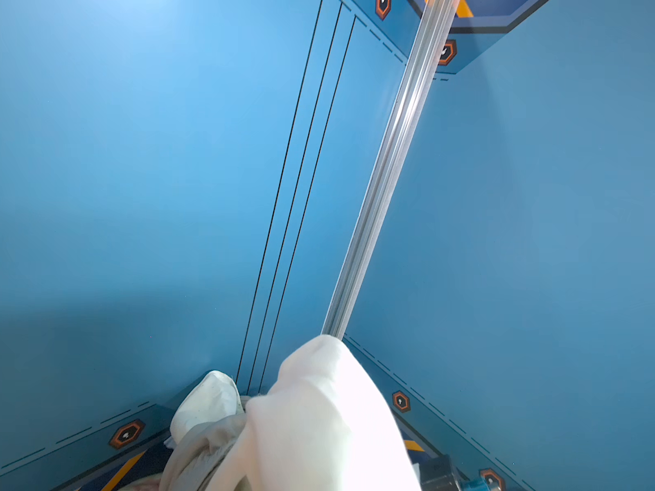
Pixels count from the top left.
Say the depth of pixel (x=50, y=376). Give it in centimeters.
30.0cm
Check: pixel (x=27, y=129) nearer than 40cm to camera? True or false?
true
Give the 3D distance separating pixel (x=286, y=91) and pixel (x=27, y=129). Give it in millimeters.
273mm
